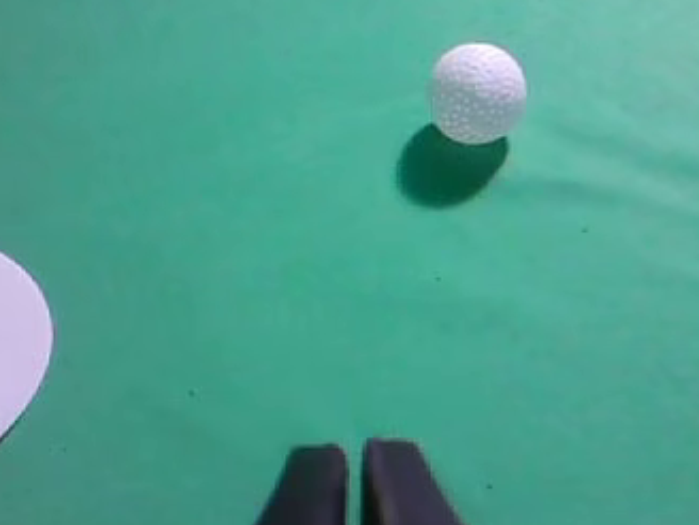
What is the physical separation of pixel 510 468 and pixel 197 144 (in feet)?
0.646

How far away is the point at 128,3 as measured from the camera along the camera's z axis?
512 millimetres

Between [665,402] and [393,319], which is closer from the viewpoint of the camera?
[665,402]

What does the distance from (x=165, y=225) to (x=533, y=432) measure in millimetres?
165

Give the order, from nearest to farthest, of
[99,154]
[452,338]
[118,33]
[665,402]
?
[665,402], [452,338], [99,154], [118,33]

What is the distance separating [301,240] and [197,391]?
0.248ft

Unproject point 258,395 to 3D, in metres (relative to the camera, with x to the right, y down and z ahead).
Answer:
(-0.030, 0.045, 0.352)

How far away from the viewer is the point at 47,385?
0.361m

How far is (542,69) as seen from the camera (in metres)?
0.454

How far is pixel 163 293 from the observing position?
0.385 metres

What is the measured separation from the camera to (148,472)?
0.335 meters

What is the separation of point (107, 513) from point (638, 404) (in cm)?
17.1

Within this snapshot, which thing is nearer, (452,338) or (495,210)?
(452,338)

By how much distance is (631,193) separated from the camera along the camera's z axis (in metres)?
0.400

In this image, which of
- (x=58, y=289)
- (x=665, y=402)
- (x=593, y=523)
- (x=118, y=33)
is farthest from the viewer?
(x=118, y=33)

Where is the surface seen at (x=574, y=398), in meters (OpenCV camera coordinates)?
(0.073, 0.044, 0.342)

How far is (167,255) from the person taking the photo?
39.8 centimetres

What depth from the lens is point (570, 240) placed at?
38.7 centimetres

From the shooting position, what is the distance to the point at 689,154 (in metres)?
0.411

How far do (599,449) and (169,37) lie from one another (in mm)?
283

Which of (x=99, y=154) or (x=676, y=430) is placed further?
(x=99, y=154)

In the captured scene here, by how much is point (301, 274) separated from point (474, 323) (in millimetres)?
67

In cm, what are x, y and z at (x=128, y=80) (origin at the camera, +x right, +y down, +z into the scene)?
(-10.0, -8.2, 47.2)
